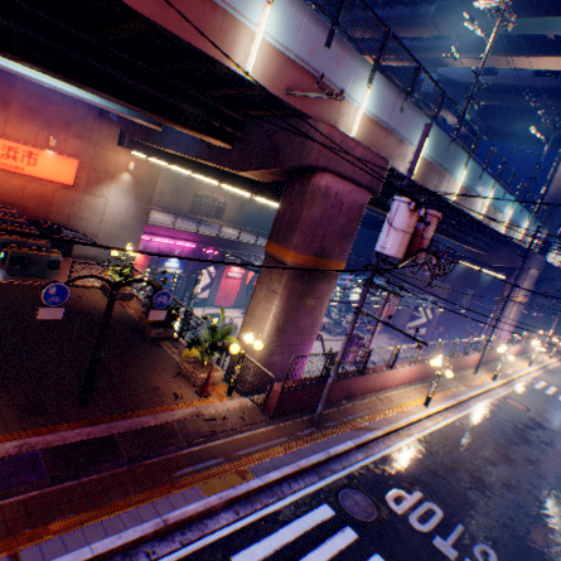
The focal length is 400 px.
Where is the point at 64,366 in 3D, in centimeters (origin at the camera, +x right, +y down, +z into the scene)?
(-615, 241, 1172)

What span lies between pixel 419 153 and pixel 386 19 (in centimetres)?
2855

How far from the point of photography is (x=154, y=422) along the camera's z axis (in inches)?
415

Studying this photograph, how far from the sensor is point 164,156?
68.6 feet

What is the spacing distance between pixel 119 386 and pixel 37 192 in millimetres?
16573

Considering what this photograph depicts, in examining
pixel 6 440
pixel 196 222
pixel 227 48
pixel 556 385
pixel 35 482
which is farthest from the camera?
pixel 196 222

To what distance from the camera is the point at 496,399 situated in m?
23.3

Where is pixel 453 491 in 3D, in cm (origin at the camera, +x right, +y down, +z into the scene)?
(542, 656, 1293)

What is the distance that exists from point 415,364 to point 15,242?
19.3m

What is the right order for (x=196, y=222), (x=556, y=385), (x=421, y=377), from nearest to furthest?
1. (x=421, y=377)
2. (x=556, y=385)
3. (x=196, y=222)

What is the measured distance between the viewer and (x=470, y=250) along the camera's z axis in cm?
3940

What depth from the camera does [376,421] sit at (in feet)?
50.0

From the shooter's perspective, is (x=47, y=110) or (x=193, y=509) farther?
(x=47, y=110)

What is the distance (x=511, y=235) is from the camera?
101ft

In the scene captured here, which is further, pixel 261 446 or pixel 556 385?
pixel 556 385

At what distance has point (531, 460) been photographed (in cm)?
1697

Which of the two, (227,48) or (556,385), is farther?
(556,385)

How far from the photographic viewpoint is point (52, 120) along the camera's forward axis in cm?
2195

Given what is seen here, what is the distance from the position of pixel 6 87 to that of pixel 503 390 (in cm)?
3291

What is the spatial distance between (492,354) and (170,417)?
1067 inches

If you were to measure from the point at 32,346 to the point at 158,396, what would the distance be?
410 cm

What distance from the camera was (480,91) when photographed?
134ft

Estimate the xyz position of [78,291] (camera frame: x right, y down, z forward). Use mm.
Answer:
(-8517, 430, 17188)
